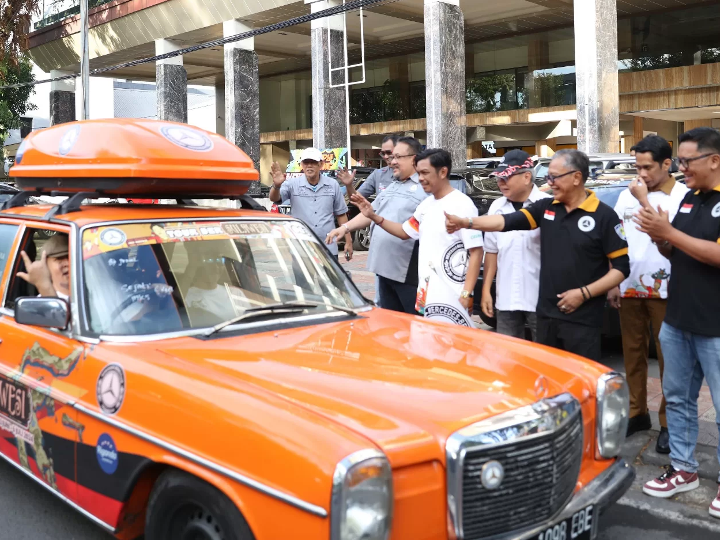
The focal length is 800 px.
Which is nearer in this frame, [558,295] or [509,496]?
[509,496]

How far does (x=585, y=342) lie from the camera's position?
449cm

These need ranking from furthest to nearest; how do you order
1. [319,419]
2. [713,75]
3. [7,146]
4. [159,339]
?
[7,146] > [713,75] > [159,339] > [319,419]

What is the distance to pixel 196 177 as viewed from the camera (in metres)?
4.14

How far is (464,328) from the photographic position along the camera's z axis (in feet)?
12.9

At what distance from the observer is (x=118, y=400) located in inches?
121

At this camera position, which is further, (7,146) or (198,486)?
(7,146)

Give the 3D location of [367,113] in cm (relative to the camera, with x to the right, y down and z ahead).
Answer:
(32, -680, 3451)

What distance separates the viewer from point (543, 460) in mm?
2777

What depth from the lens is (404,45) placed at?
102ft

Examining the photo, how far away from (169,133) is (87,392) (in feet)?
5.10

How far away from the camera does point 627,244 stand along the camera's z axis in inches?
182

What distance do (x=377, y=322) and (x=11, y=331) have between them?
180 centimetres

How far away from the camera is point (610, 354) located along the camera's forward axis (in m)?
7.55

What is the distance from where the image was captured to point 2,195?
68.1ft

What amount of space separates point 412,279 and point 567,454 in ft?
9.64

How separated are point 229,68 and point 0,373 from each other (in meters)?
23.0

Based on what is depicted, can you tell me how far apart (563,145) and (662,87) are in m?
4.60

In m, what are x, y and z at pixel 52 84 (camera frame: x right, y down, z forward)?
(-13.75, -8.29, 34.88)

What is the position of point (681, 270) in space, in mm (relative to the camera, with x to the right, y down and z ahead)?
(1593, -2, 4022)

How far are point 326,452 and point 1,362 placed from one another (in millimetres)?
2228

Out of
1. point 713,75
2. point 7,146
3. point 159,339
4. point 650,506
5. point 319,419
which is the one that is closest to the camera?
point 319,419

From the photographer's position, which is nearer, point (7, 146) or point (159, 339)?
point (159, 339)
